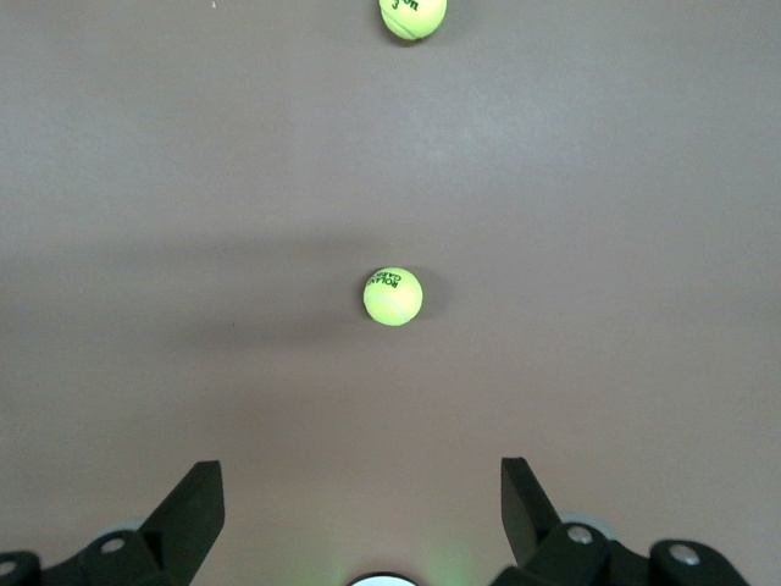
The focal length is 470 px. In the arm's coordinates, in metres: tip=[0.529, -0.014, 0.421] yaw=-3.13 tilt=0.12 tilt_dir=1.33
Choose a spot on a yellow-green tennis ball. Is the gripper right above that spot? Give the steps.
Yellow-green tennis ball: pixel (394, 292)
Where the gripper would land: (390, 268)
Gap right in the picture: about 0.006 m
Gap up in the picture: about -0.022 m
Picture right, in the arm's axes = (cos(yaw), sin(yaw)) = (cos(-3.13), sin(-3.13)) = (-1.000, -0.012)
Picture up, in the arm's axes = (-sin(yaw), cos(yaw)) = (0.012, -1.000)
Move = gap right * picture right + gap up * picture up = 0.006 * (-1.000, -0.012) + (-0.022) * (0.012, -1.000) = (-0.006, 0.022) m
Goal = tip + move = (0.529, -0.014) + (-0.006, 0.022) = (0.523, 0.008) m
Distance to move = sqrt((-0.006)^2 + 0.022^2) = 0.023 m
Lined up (within 0.02 m)? 0.023 >= 0.02, so no
